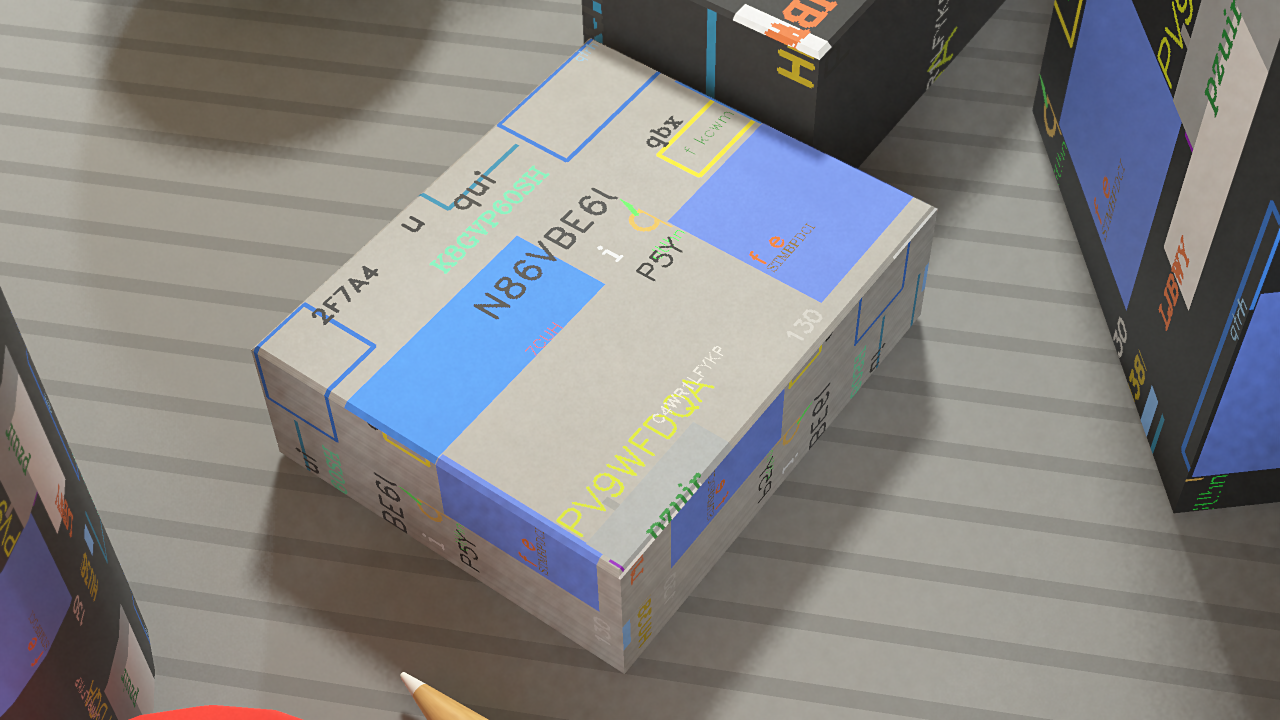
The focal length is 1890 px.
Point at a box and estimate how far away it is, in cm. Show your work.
Position in the image: (599, 343)
Opposite edges: (415, 538), (759, 121)
Apparent size = √((759 - 415)² + (538 - 121)²) = 541 px
Physical size ≈ 8.8 cm
Distance from the camera = focal length × physical size / apparent size = 1890 × 8.8 / 541 = 30.7 cm
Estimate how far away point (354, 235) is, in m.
0.333
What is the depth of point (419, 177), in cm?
34.2
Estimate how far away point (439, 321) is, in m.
0.285
